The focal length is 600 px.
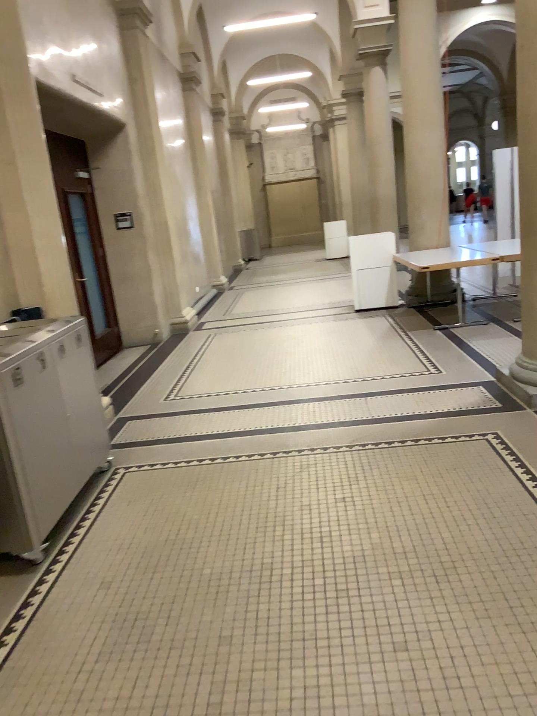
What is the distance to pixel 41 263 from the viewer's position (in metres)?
4.12

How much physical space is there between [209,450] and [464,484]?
1.65 m

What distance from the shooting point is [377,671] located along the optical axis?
1943 millimetres

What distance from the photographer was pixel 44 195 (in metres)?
4.08

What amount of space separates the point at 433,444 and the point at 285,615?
1695 mm

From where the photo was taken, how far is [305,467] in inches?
139

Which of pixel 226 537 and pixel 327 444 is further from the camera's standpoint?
pixel 327 444

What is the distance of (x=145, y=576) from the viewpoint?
2633 mm

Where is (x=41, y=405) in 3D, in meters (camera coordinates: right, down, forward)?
(-1.11, 0.27, 2.95)

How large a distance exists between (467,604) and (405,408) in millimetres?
2137

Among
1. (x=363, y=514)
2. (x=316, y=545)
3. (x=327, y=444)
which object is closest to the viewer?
(x=316, y=545)

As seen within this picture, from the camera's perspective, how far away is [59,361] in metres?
3.23

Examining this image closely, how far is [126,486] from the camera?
3559 millimetres

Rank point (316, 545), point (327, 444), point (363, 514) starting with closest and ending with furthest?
point (316, 545) < point (363, 514) < point (327, 444)

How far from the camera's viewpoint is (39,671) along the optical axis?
213 cm

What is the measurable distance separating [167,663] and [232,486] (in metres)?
1.34

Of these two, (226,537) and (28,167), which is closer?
(226,537)

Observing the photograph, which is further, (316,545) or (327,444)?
(327,444)

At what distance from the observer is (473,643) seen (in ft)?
6.61

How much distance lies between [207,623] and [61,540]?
1.09 m

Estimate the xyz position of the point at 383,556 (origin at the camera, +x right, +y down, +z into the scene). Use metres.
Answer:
(0.50, 0.89, 2.56)

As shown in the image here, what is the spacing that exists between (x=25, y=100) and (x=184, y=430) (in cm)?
250

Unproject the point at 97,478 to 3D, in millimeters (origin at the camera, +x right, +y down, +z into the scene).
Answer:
(-1051, 795, 3703)
